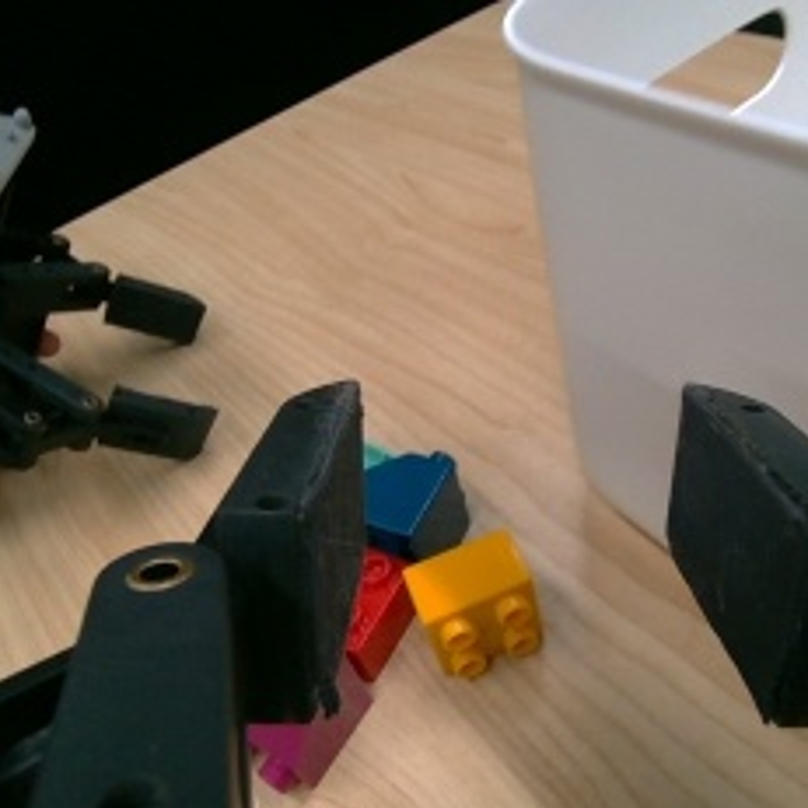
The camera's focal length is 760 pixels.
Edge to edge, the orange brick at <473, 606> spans 0.030 m.
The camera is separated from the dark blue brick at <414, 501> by 0.226 m.
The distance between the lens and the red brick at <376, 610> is 0.218 m.
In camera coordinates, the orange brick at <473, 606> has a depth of 0.199 m.
